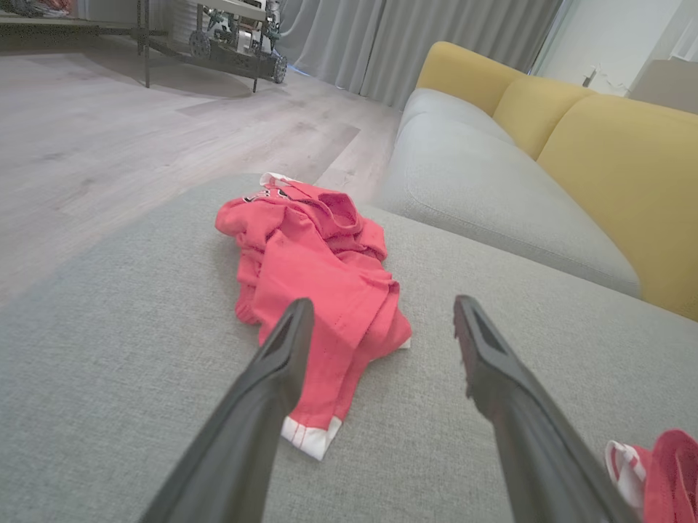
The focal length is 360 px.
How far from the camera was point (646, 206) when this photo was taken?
0.78 metres

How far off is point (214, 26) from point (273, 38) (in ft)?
1.32

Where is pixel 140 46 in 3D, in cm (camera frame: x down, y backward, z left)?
(-133.9, -232.6, 128.7)

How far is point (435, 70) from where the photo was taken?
2.63 meters

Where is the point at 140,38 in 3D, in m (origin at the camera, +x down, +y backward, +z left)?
(-1.380, -2.316, 1.282)

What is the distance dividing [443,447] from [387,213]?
0.32 meters

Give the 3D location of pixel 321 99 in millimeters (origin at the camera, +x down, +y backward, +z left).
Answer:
(-1237, -2794, 198)

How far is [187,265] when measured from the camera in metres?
0.29

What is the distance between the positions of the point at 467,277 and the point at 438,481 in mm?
224

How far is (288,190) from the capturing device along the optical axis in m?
0.35

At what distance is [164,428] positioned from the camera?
184 millimetres

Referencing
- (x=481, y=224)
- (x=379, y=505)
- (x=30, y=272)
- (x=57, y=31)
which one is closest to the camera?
(x=379, y=505)

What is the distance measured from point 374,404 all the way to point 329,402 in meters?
0.03

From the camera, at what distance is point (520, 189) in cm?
81.7

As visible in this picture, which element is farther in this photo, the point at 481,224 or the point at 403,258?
the point at 481,224

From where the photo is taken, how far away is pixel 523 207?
28.15 inches

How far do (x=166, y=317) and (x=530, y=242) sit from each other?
0.62 metres

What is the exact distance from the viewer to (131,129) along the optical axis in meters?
1.38

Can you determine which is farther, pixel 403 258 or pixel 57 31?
pixel 57 31

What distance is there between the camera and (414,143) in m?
1.02

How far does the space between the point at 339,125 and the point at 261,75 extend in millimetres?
868

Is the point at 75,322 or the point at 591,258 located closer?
the point at 75,322

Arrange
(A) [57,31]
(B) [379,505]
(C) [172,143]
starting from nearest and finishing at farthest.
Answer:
(B) [379,505], (C) [172,143], (A) [57,31]
